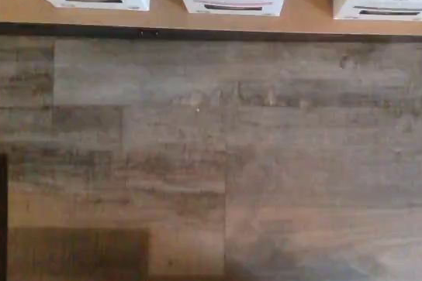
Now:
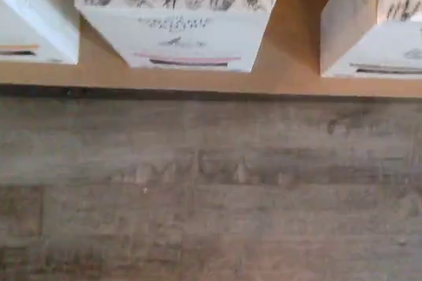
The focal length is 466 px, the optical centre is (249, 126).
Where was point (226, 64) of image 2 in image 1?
[260, 8]
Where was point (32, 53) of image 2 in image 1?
[120, 1]
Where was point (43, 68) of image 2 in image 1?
[124, 14]
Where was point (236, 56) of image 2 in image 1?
[269, 2]
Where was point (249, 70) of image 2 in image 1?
[278, 14]
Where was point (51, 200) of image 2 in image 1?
[128, 116]
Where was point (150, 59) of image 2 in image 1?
[205, 5]
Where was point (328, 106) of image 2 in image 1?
[341, 45]
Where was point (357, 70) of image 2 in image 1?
[360, 12]
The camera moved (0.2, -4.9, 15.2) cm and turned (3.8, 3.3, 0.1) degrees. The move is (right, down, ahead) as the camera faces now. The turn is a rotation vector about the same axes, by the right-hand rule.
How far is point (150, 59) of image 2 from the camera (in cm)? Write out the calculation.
Same point in image 1: (205, 5)
Lens distortion: small
Without the rotation = (205, 5) rotated by (-3.8, -3.3, -0.1) degrees = (178, 37)
Parallax in x = 178 - 150 = 28 px
Pixels from centre = 178 - 249 = -71 px
Depth = (focal length * move right - pixels from centre * move ahead) / parallax = (466 * 0.2 - (-71) * 15.2) / 28 = (93.2 - (-1079.2)) / 28 = 1172.4 / 28 = 41.9 cm
